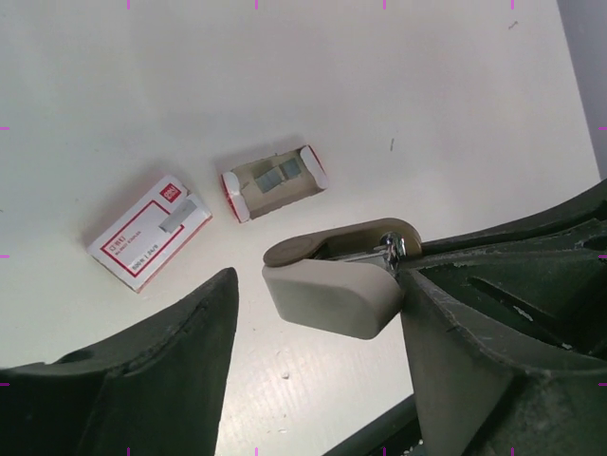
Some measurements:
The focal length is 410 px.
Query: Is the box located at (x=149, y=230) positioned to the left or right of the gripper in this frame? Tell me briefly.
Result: left
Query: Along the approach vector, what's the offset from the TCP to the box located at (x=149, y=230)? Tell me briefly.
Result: 3.0 inches.
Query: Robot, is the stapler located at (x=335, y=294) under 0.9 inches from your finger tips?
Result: yes
